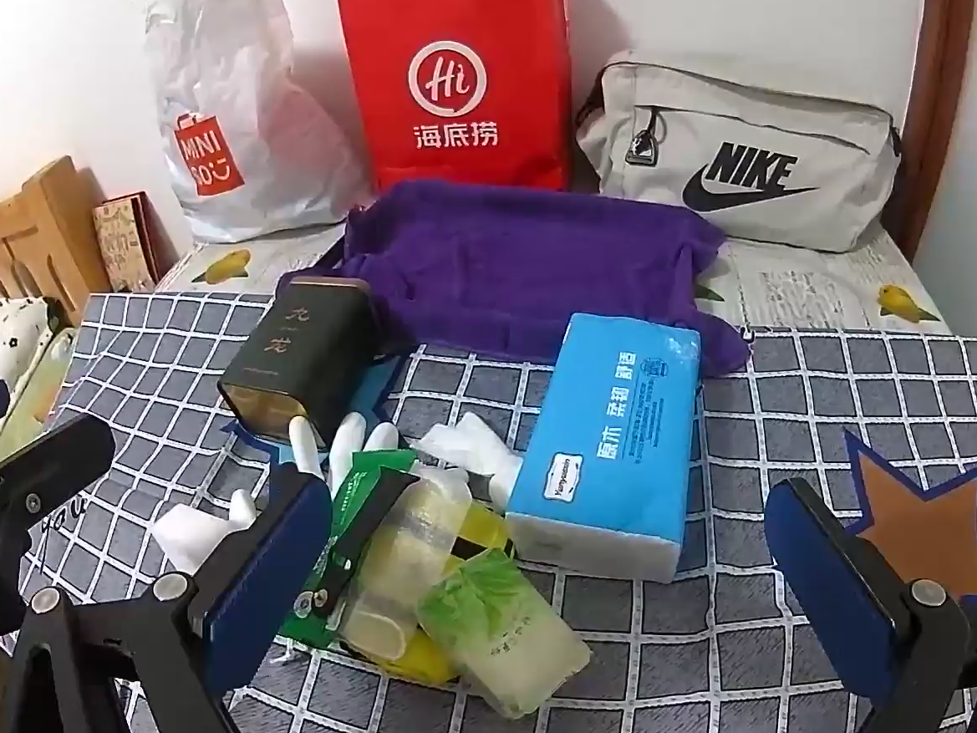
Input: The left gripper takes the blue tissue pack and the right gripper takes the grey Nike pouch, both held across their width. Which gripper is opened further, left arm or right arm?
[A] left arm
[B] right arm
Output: B
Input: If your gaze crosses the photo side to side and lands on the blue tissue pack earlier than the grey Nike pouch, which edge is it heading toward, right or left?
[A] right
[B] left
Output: A
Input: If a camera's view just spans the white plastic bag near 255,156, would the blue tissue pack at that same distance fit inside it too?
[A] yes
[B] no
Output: A
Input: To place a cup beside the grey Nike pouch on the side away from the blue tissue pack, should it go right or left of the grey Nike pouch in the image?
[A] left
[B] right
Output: B
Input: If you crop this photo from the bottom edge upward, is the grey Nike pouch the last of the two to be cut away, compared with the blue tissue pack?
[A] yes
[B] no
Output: A
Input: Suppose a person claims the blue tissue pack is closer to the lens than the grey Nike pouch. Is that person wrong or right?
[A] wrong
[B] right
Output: B
